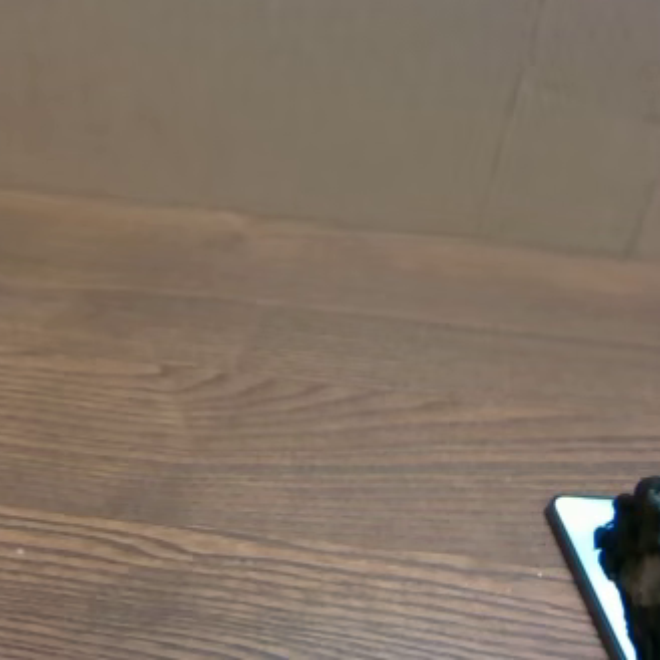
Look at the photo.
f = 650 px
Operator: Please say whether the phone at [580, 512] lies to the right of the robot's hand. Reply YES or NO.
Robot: YES
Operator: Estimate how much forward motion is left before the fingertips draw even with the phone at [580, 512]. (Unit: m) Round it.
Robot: 0.17 m
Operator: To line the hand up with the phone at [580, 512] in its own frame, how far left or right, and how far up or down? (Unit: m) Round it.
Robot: right 0.16 m, then down 0.16 m
